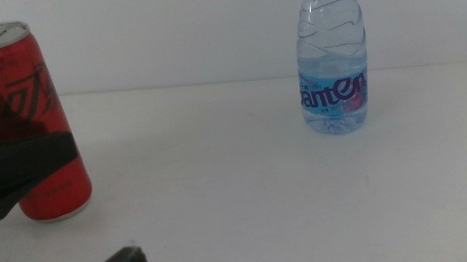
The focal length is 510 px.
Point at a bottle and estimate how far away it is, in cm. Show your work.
Position in the image: (330, 30)
Edges: (298, 41), (365, 39)
Span in pixels = sqrt((365 - 298)**2 + (41 - 39)**2) = 67 px
Real span ~ 6.0 cm
Distance from the camera = focal length * real span / span in pixels = 510 * 6.0 / 67 = 45.7 cm
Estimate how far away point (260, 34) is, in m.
0.61
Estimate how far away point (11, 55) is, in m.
0.34
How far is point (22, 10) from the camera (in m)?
0.59
